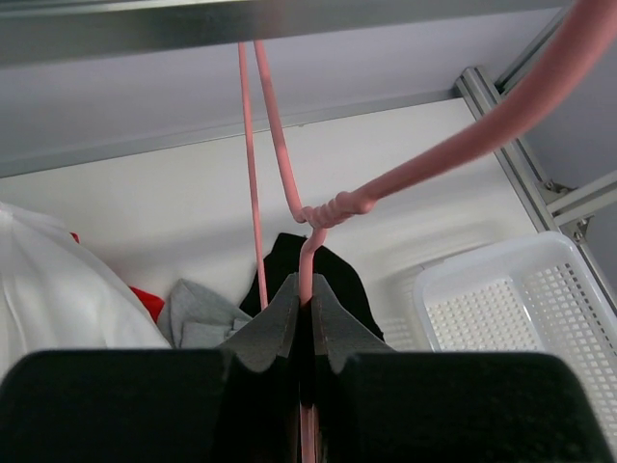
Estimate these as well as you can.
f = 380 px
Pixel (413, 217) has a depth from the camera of 61.4 centimetres.
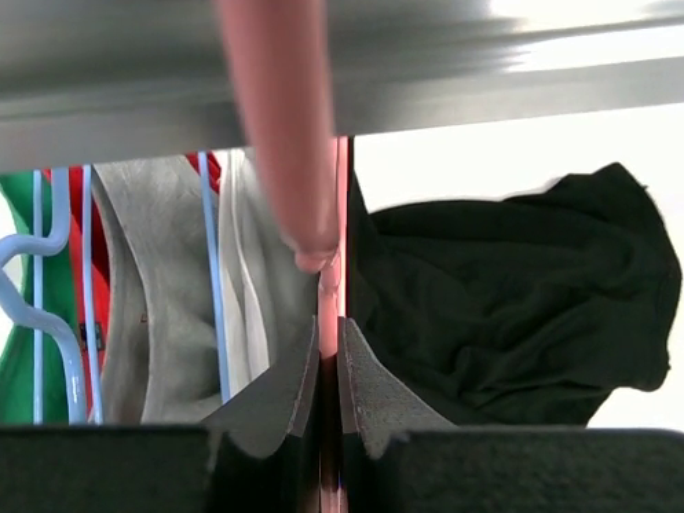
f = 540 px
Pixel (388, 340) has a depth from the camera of 48.0 centimetres.
